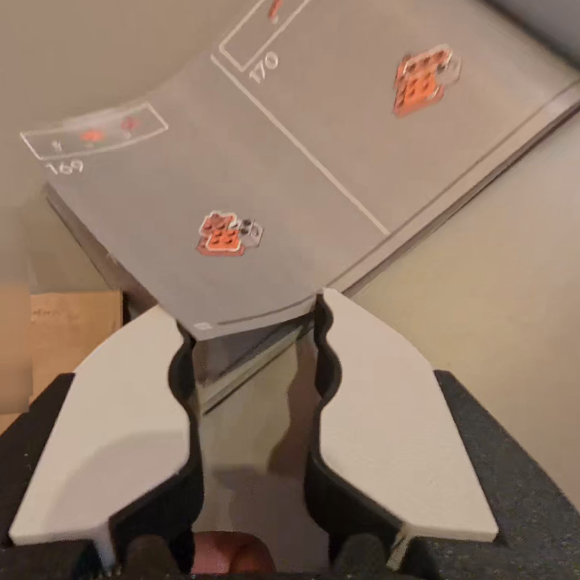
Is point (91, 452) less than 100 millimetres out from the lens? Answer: yes
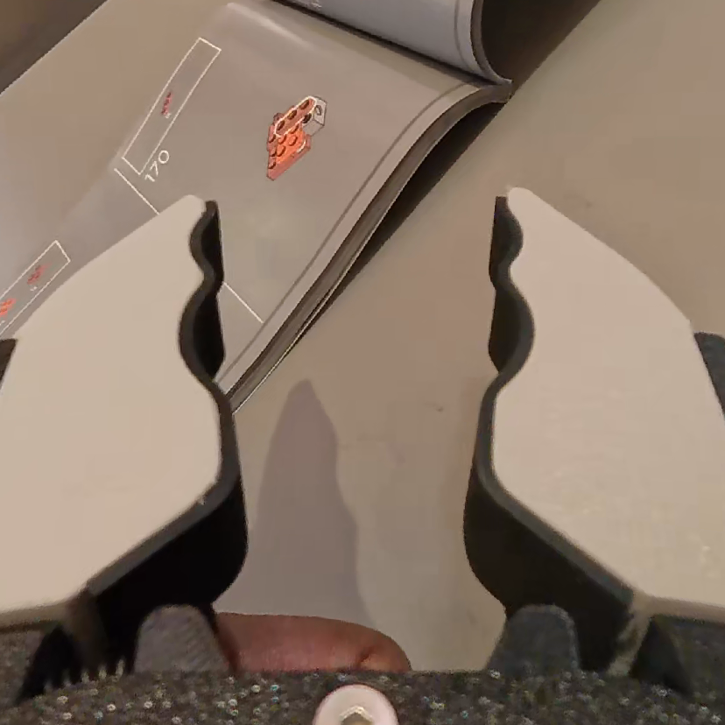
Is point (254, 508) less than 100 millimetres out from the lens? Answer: no
